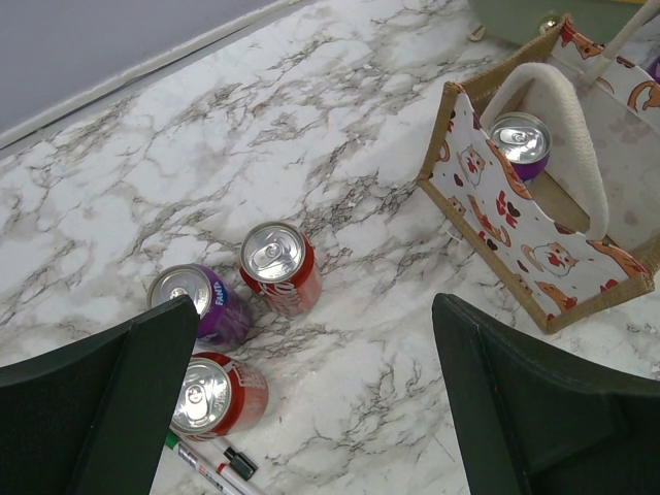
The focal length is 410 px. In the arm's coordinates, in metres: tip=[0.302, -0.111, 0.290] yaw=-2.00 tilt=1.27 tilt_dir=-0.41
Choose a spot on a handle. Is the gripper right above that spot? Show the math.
Handle: at (547, 74)
Where the gripper would land: (340, 376)
Offset right in the image ~ 0.126 m
Offset up in the image ~ 0.136 m
Image right, in the arm's axes = (cos(yaw), sin(yaw)) = (cos(-2.00), sin(-2.00)) = (-0.416, -0.909)
Image up, in the arm's axes = (-sin(yaw), cos(yaw)) = (0.909, -0.416)
Move = offset right * image right + offset up * image up = 0.126 * (-0.416, -0.909) + 0.136 * (0.909, -0.416) = (0.071, -0.171) m
New position = tip + move = (0.302, -0.111) + (0.071, -0.171) = (0.373, -0.282) m
Length of the move = sqrt(0.071**2 + (-0.171)**2) = 0.185 m
Lined up (within 0.02 m)? 0.185 >= 0.02, so no
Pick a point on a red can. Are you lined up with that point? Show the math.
Red can: at (223, 397)
Where the gripper would land: (340, 376)
Offset right in the image ~ -0.081 m
Offset up in the image ~ -0.024 m
Image right, in the arm's axes = (cos(yaw), sin(yaw)) = (cos(-2.00), sin(-2.00)) = (-0.416, -0.909)
Image up, in the arm's axes = (-sin(yaw), cos(yaw)) = (0.909, -0.416)
Move = offset right * image right + offset up * image up = -0.081 * (-0.416, -0.909) + (-0.024) * (0.909, -0.416) = (0.012, 0.084) m
New position = tip + move = (0.302, -0.111) + (0.012, 0.084) = (0.314, -0.027) m
Length of the move = sqrt(0.012**2 + 0.084**2) = 0.085 m
Lined up (within 0.02 m)? 0.085 >= 0.02, so no
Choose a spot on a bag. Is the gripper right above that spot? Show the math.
Bag: at (567, 273)
Where the gripper would land: (340, 376)
Offset right in the image ~ 0.189 m
Offset up in the image ~ 0.067 m
Image right, in the arm's axes = (cos(yaw), sin(yaw)) = (cos(-2.00), sin(-2.00)) = (-0.416, -0.909)
Image up, in the arm's axes = (-sin(yaw), cos(yaw)) = (0.909, -0.416)
Move = offset right * image right + offset up * image up = 0.189 * (-0.416, -0.909) + 0.067 * (0.909, -0.416) = (-0.018, -0.200) m
New position = tip + move = (0.302, -0.111) + (-0.018, -0.200) = (0.284, -0.311) m
Length of the move = sqrt((-0.018)**2 + (-0.200)**2) = 0.201 m
Lined up (within 0.02 m)? 0.201 >= 0.02, so no
